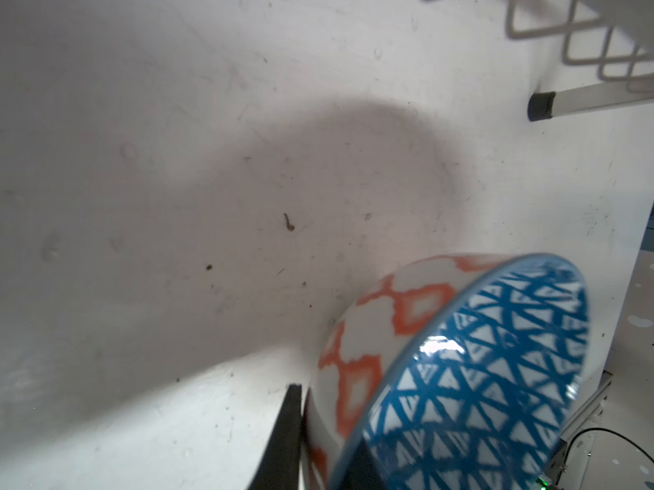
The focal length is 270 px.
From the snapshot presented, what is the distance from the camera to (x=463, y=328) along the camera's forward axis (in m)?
0.127

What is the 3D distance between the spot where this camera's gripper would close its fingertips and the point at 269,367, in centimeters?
2.9

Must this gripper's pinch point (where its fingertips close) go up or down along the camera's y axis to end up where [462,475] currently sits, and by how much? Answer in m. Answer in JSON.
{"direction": "down", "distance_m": 0.044}

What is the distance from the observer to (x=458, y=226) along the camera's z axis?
166 millimetres

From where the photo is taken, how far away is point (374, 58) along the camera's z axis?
10.8cm

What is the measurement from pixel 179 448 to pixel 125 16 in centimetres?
13.1

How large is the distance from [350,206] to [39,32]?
3.99 inches

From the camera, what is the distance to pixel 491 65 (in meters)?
0.148

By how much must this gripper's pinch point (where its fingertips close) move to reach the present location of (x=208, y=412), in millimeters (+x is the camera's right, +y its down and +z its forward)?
(-41, 11, 11)

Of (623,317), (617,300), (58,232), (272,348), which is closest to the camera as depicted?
(58,232)

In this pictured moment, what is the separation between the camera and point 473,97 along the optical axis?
14.6 centimetres

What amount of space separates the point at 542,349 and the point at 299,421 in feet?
0.357

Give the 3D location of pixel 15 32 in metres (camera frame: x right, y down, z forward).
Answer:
(-0.070, -0.045, 0.057)

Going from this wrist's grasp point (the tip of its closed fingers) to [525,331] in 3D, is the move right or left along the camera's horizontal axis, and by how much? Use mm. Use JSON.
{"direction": "right", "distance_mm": 88}

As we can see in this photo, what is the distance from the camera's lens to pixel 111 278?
0.078m

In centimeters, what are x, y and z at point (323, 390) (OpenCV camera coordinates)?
(-0.1, 3.5, 7.2)

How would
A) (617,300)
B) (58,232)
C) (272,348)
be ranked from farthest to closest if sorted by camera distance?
(617,300) → (272,348) → (58,232)

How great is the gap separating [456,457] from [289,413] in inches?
3.67

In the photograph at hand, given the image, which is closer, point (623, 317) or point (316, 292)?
point (316, 292)

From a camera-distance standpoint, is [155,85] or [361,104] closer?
[155,85]

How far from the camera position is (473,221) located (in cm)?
17.3

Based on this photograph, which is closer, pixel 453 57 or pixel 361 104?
pixel 361 104

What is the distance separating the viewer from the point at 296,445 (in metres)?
0.068

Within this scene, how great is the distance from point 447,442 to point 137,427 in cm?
12.6

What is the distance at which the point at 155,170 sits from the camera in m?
0.078

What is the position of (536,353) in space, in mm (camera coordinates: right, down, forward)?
(89, 43, 123)

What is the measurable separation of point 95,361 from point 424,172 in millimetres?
148
